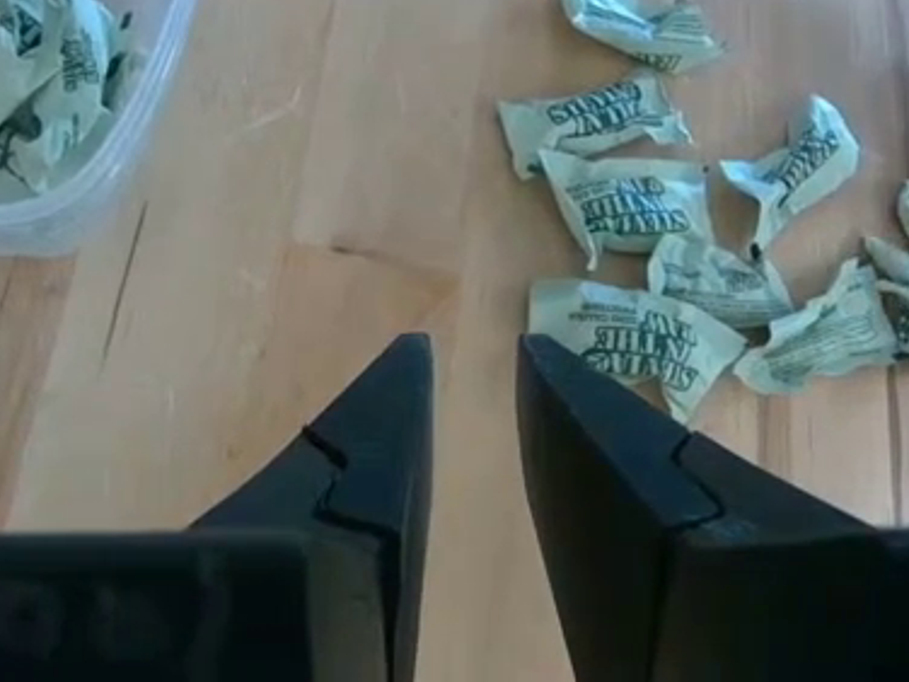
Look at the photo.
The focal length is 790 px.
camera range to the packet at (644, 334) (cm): 19.2
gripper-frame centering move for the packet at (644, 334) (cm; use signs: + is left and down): [-4.5, 3.2]
